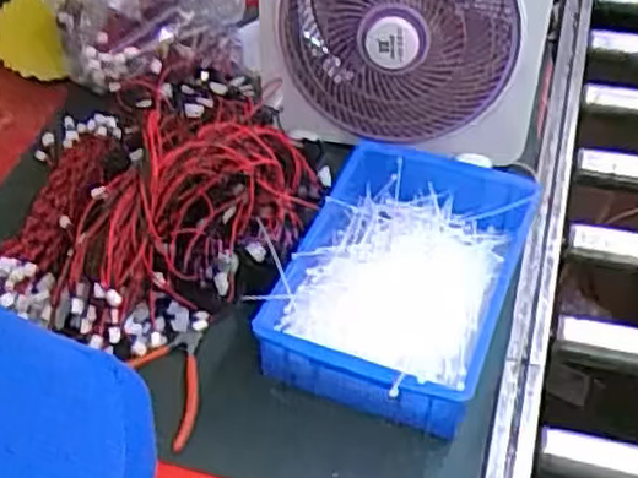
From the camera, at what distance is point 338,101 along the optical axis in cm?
105.2

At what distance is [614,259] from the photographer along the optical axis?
1.071m

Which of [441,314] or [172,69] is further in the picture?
[172,69]

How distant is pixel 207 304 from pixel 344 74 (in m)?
0.355

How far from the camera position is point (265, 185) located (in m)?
0.876

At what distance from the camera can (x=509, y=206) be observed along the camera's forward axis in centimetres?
93.4

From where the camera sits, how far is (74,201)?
98.7 centimetres

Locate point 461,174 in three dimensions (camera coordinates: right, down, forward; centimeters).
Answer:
(15.2, -6.9, 94.9)

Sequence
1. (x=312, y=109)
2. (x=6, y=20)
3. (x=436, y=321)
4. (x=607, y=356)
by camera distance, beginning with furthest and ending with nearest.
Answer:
1. (x=6, y=20)
2. (x=312, y=109)
3. (x=607, y=356)
4. (x=436, y=321)

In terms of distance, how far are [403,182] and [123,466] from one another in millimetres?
649

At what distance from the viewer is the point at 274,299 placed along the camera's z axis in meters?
0.817

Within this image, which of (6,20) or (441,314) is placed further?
(6,20)

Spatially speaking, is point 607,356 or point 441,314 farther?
point 607,356

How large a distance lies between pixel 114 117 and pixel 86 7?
0.632ft

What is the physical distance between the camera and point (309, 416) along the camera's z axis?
2.797 feet

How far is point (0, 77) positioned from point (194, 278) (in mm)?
516

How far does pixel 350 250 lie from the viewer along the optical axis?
89.3 centimetres

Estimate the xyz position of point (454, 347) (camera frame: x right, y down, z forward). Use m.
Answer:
(0.120, 0.096, 0.787)

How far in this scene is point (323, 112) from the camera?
1063mm

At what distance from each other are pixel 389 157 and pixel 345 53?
173 mm

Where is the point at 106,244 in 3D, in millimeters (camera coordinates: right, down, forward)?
(-201, 5, 833)

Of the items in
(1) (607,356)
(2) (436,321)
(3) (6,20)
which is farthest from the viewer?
(3) (6,20)

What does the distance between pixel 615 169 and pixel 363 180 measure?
1.341 feet
